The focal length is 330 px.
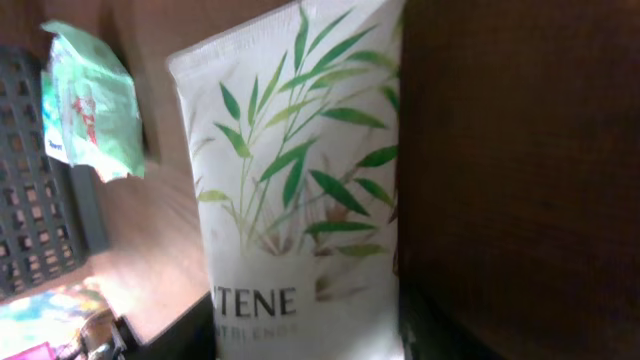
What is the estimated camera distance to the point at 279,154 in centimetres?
7.4

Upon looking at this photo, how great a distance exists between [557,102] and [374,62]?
3.7cm

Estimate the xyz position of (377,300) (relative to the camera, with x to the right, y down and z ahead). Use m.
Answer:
(0.015, 0.030, 0.079)

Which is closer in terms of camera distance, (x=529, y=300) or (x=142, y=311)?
(x=529, y=300)

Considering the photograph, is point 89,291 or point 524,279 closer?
point 524,279

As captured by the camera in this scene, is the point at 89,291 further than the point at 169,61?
Yes

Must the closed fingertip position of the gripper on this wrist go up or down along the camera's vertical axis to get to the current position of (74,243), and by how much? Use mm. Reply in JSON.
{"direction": "down", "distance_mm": 68}

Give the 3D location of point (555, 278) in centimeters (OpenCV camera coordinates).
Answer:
(5.0, 2.1, 6.8)

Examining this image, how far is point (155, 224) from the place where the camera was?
0.293 metres

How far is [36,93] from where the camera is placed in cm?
44.9

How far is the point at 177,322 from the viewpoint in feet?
0.222

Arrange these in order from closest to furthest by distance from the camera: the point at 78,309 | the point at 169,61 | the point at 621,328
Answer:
the point at 621,328 < the point at 169,61 < the point at 78,309

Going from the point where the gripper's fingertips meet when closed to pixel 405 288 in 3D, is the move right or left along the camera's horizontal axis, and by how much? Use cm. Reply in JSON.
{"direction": "right", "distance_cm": 2.3}

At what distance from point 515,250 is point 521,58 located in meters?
0.041

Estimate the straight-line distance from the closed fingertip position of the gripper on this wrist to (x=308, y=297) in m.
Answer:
0.023

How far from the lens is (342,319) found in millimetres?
76

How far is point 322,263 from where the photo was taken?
7.4 cm

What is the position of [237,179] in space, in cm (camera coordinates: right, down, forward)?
(-1.9, 0.0, 7.6)

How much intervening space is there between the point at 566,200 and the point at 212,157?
0.077m

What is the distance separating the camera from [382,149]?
3.01 inches

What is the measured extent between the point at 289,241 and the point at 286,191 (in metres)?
0.011

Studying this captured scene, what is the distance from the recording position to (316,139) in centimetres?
7.3

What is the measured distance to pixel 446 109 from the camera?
7.7 cm

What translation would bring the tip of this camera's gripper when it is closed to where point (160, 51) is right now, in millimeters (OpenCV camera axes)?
(-97, -113, 104)

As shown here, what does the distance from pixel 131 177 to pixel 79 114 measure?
0.096 m

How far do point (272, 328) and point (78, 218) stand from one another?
0.577 metres

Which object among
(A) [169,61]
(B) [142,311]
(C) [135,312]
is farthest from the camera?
(C) [135,312]
